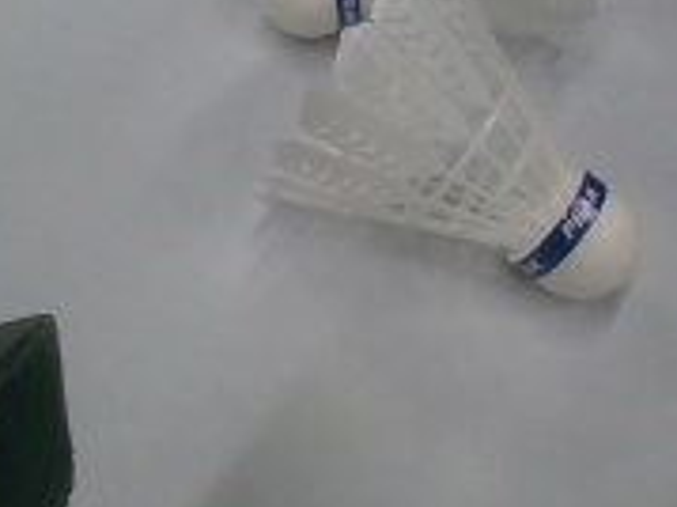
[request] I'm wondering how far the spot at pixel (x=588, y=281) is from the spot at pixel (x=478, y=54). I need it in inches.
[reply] 2.1 inches
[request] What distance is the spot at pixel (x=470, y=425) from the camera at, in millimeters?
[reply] 167 millimeters
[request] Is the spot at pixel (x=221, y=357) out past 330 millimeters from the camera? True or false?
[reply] false
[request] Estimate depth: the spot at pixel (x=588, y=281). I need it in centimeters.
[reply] 17.5 centimeters
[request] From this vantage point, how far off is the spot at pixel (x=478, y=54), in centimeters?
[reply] 16.0 centimeters
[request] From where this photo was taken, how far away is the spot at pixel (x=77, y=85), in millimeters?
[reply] 200 millimeters
